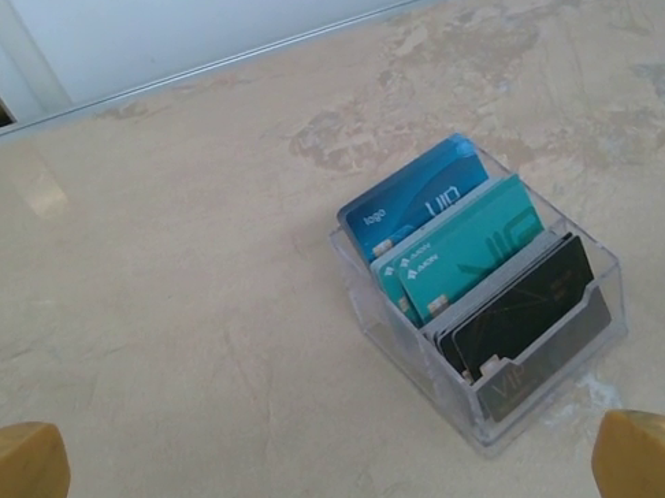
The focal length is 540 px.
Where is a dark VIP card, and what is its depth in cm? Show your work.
Location: (500, 330)
Opposite edges: (506, 289), (541, 334)
Size in pixels = sqrt((541 - 506)^2 + (334 - 289)^2) = 57 px
True size ≈ 2.8 cm
Distance = focal length * true size / size in pixels = 540 * 2.8 / 57 = 26.5 cm
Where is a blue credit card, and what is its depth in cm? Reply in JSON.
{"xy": [415, 193], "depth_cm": 27.5}
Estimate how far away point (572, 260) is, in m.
0.256
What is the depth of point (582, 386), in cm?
26.6
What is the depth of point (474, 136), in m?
0.395
